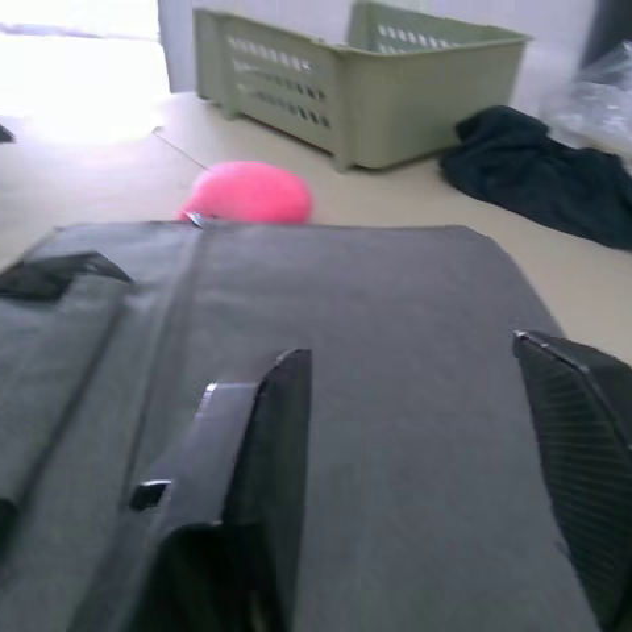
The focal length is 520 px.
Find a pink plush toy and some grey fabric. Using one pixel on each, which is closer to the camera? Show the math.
Pink plush toy: pixel (238, 191), depth ≈ 36.7 cm
Grey fabric: pixel (432, 533), depth ≈ 16.6 cm
Compare the depths: 16.6 < 36.7
Closer: grey fabric
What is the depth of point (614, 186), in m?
0.422
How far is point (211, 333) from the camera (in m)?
0.239
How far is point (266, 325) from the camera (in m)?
0.250
